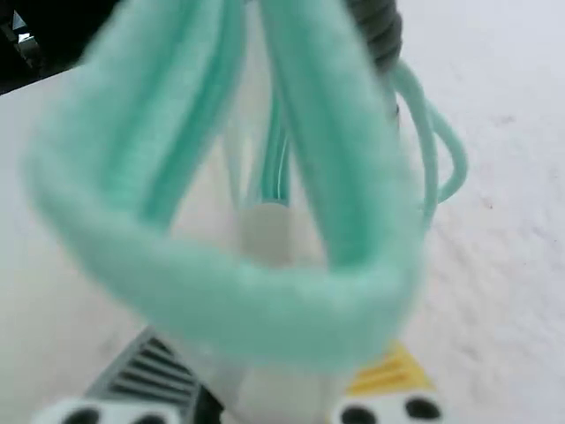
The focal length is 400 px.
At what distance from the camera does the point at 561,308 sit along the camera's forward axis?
0.719 ft

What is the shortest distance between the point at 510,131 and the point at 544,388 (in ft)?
0.574

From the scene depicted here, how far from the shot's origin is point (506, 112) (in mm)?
299

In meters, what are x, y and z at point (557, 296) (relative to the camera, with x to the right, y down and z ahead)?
(0.153, 0.047, 0.223)

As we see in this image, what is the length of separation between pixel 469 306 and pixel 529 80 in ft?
0.652

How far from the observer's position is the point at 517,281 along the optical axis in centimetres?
23.1

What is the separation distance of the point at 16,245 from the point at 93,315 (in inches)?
3.62

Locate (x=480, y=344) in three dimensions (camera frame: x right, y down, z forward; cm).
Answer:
(10.6, 7.1, 21.6)

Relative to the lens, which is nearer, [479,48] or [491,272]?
[491,272]

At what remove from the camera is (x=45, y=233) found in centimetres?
29.2

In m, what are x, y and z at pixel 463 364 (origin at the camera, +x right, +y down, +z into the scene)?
(0.095, 0.080, 0.211)

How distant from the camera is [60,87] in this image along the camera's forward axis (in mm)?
381

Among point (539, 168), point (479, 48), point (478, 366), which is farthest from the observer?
point (479, 48)

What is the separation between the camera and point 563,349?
0.209 m

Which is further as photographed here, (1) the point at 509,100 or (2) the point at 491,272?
(1) the point at 509,100

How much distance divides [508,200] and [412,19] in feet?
0.673

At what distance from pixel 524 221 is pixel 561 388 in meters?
0.098

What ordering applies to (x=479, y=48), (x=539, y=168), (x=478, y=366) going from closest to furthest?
(x=478, y=366), (x=539, y=168), (x=479, y=48)

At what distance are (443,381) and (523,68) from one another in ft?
0.842

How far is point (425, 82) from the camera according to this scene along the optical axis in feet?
1.067

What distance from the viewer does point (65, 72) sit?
1.292ft

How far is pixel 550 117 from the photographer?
291 millimetres
